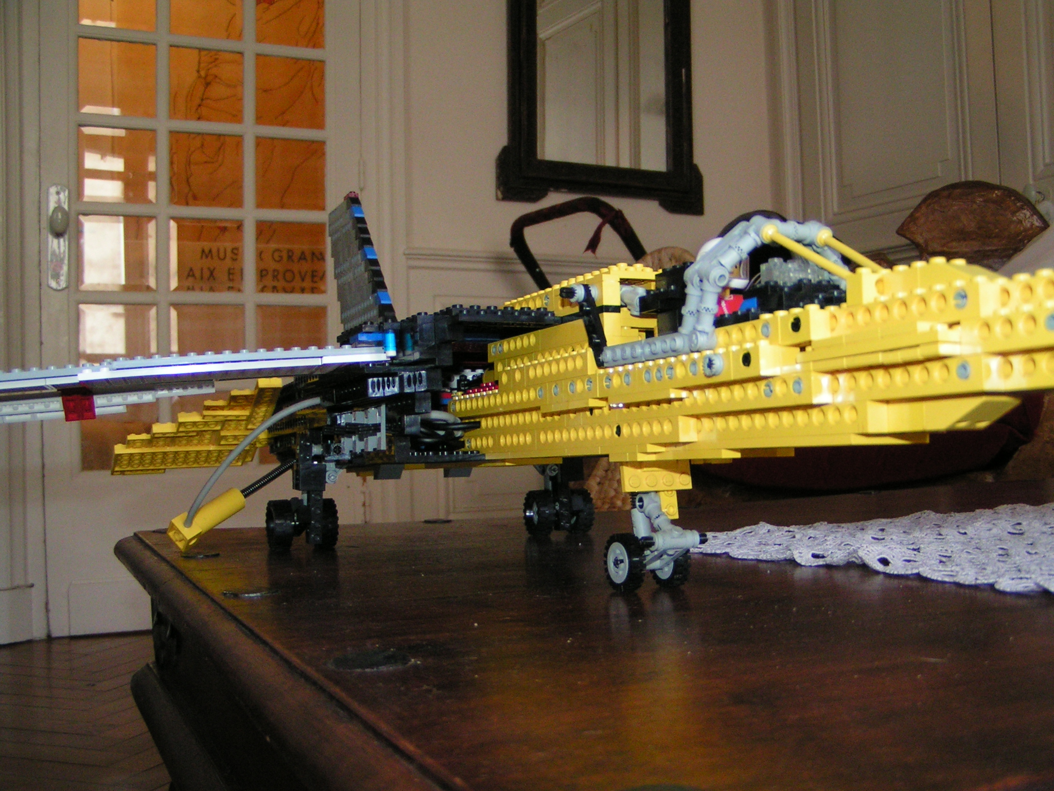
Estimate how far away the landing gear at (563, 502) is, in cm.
77.0
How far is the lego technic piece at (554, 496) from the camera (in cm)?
77.0
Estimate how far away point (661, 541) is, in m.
0.47
